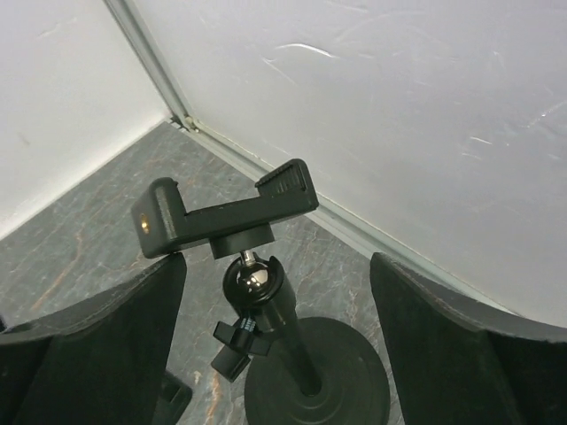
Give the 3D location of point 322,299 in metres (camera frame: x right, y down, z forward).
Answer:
(0.037, 0.079, 0.317)

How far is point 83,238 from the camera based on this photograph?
1.486 ft

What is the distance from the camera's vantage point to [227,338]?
0.153 meters

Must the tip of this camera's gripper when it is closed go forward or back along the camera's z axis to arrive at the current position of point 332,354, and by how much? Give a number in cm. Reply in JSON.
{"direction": "forward", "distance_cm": 12.0}

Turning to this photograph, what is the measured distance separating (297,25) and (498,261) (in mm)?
243

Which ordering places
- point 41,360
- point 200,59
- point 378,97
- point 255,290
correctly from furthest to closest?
point 200,59 → point 378,97 → point 255,290 → point 41,360

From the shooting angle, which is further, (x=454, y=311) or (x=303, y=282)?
(x=303, y=282)

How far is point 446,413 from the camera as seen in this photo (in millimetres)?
84

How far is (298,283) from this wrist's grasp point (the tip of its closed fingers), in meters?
0.190

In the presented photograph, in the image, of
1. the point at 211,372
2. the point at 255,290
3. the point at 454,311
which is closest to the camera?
the point at 454,311

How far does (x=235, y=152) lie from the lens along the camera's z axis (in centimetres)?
48.9

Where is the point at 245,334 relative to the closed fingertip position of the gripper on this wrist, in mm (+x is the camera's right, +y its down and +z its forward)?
(-14, 33, 4)

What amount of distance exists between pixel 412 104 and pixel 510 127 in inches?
2.45

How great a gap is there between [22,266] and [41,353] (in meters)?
0.493

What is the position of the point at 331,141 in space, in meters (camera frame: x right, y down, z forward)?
(0.048, -0.070, 0.334)

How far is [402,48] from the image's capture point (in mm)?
208

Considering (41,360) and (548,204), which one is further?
(548,204)

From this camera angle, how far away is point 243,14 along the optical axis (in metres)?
0.302

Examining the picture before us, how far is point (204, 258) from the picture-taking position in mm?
380

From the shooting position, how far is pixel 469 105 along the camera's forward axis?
0.658 ft

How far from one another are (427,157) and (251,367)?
0.705ft

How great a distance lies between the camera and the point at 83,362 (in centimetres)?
7.3

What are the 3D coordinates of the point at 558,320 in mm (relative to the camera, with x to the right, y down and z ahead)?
(217, 84, 269)

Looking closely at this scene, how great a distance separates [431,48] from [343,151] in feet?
0.477

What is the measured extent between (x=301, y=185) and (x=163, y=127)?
485 millimetres

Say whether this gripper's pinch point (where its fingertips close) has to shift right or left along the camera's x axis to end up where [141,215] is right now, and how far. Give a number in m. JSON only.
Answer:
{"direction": "left", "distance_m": 0.053}

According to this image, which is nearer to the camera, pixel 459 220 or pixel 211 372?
pixel 459 220
